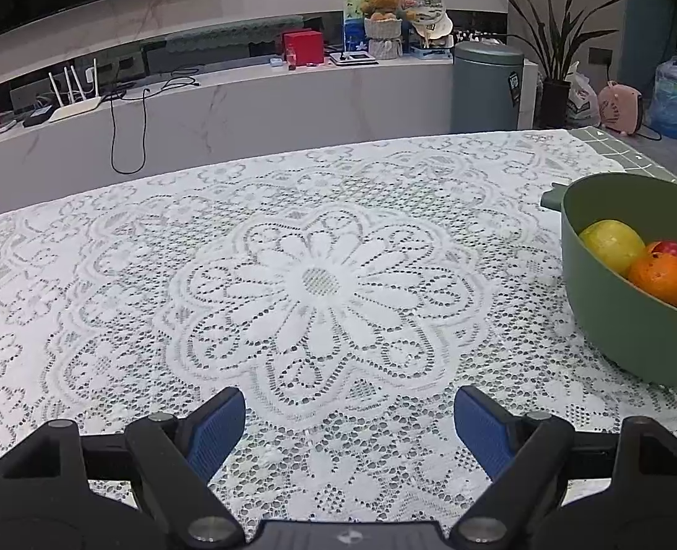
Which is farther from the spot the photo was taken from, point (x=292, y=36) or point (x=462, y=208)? point (x=292, y=36)
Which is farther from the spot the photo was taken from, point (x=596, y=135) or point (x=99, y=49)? point (x=99, y=49)
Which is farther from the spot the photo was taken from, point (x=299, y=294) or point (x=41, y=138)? point (x=41, y=138)
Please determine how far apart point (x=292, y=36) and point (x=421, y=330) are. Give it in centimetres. 153.6 centimetres
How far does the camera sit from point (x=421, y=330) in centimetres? 31.6 centimetres
